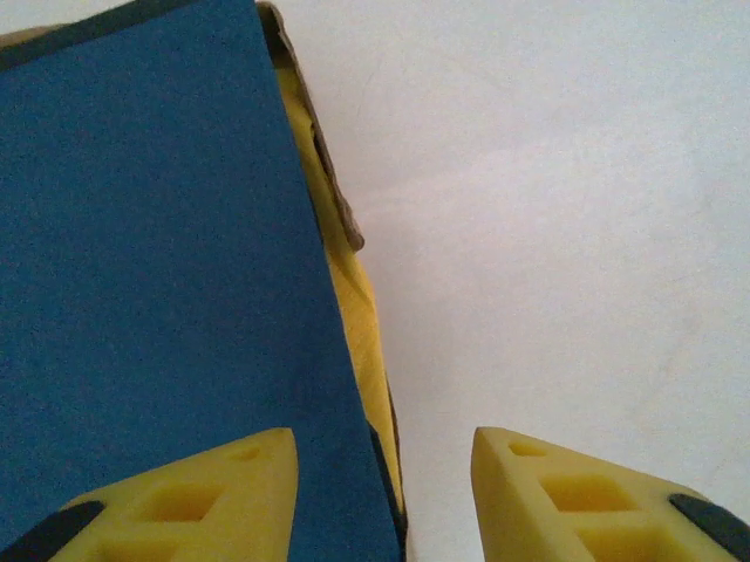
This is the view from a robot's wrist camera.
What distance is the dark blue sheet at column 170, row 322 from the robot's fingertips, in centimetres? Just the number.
7.1
